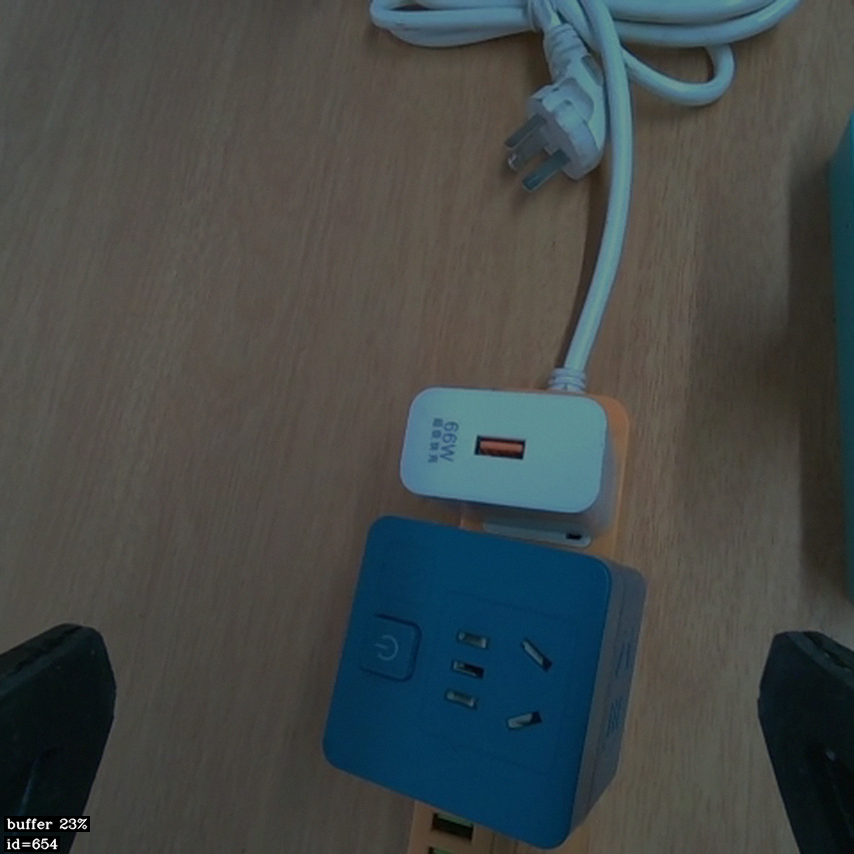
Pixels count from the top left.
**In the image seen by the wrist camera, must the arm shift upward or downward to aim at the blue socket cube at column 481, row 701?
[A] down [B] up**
A

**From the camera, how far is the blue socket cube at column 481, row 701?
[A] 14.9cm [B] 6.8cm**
A

